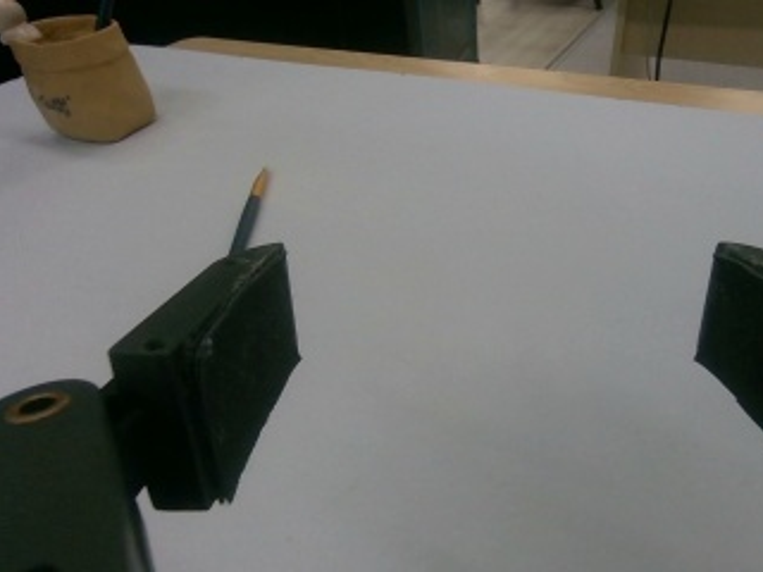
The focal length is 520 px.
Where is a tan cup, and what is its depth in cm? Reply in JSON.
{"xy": [84, 82], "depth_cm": 38.1}
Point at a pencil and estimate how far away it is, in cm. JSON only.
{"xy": [249, 210], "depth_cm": 31.3}
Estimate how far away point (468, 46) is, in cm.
205.3
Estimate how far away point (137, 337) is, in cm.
7.0
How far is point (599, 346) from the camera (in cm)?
22.6
